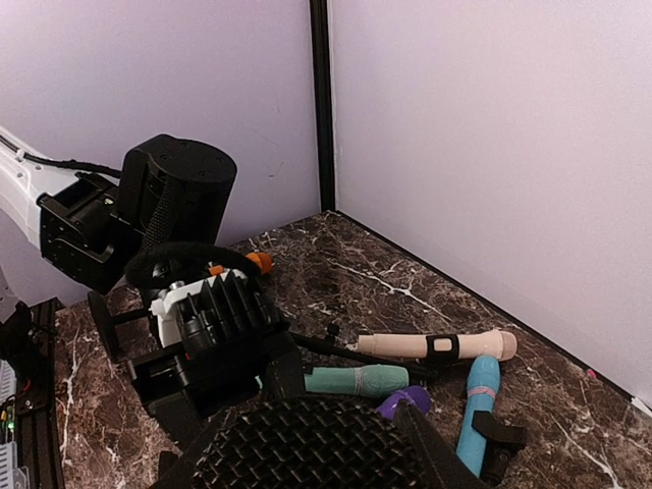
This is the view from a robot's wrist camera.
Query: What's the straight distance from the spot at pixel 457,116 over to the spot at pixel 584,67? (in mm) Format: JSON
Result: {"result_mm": 235}
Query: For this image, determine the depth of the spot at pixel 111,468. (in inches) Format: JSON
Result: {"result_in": 12.8}
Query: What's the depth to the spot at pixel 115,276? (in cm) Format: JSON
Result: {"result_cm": 22.6}
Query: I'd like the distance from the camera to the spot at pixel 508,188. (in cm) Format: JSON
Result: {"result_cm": 49.2}
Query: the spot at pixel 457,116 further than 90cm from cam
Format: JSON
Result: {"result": false}
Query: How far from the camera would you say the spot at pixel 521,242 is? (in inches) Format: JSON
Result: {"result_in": 19.8}
